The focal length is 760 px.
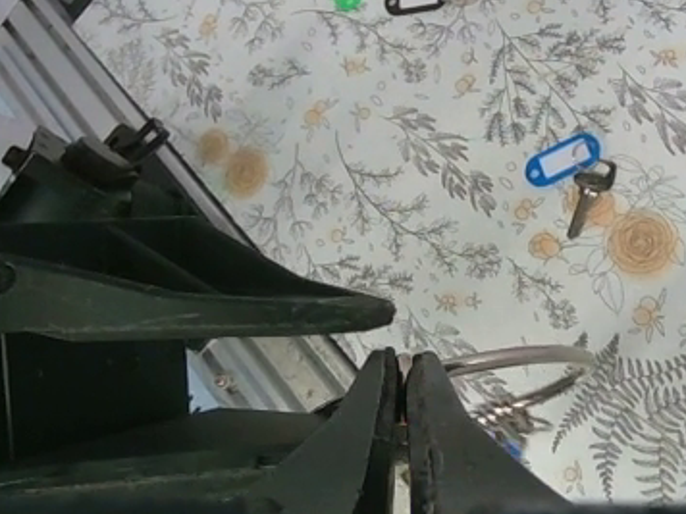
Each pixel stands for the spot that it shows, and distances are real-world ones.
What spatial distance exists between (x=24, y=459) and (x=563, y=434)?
0.328 metres

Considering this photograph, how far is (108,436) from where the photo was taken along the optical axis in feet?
0.645

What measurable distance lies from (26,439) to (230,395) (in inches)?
14.17

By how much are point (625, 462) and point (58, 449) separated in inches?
12.95

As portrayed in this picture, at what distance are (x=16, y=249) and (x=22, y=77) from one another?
1.951 ft

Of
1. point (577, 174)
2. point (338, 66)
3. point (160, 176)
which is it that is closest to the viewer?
point (577, 174)

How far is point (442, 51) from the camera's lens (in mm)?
517

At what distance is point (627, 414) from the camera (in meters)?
0.414

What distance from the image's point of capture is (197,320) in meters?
0.156

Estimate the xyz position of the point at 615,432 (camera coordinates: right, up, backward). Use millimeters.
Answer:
(155, -100, -415)

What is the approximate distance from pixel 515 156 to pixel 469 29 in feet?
0.328

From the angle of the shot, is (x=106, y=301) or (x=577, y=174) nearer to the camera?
(x=106, y=301)

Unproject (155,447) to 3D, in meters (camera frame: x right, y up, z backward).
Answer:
(-0.040, -0.041, -0.167)

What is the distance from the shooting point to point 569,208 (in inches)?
17.87

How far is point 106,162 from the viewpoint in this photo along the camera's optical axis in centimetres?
46.7

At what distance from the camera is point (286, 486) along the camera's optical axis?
0.081m

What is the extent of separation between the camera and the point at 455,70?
1.670 ft

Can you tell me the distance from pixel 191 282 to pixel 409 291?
32.7 cm

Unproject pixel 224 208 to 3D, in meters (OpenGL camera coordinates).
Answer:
(-0.088, 0.036, -0.577)

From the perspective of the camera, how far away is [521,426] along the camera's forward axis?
0.440m

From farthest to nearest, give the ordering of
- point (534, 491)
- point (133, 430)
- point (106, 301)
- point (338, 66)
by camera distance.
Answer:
point (338, 66) → point (133, 430) → point (106, 301) → point (534, 491)

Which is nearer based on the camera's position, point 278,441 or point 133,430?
point 278,441

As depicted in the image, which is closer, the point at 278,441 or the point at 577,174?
the point at 278,441
